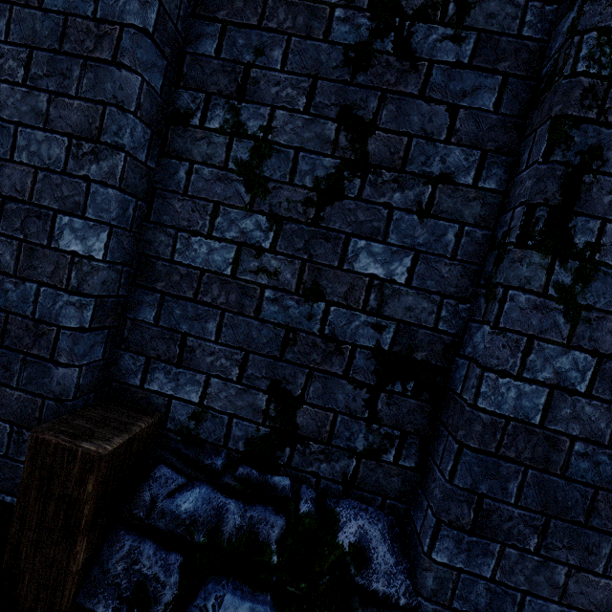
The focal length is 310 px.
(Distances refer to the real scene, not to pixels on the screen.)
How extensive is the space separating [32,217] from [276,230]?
122cm

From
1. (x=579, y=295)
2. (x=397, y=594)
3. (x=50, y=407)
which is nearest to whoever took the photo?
(x=579, y=295)

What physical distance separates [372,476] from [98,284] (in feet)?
5.88

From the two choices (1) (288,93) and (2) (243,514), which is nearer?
(2) (243,514)

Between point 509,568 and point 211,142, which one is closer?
point 509,568

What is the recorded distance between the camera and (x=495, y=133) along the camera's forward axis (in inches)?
62.2

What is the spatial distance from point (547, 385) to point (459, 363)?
36 centimetres

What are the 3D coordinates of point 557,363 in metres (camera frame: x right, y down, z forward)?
(1.08, 0.25, 1.32)

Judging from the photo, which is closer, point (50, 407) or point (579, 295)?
point (579, 295)

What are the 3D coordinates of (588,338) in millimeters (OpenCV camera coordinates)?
(1205, 141, 1305)

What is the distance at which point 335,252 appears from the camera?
168cm

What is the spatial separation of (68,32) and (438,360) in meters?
2.47

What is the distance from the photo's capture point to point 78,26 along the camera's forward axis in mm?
1476

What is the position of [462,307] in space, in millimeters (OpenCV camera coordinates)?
(832, 8, 1628)

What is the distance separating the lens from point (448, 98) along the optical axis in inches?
62.9

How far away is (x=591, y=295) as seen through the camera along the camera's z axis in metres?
1.30

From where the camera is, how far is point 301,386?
5.67 ft

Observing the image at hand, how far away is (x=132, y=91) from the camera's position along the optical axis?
1.49 metres

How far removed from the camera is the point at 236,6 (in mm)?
1687

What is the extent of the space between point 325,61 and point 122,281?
5.41 feet

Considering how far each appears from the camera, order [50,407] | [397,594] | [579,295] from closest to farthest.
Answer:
[579,295] → [397,594] → [50,407]

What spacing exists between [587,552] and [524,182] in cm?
166

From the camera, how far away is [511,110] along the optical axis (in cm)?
157
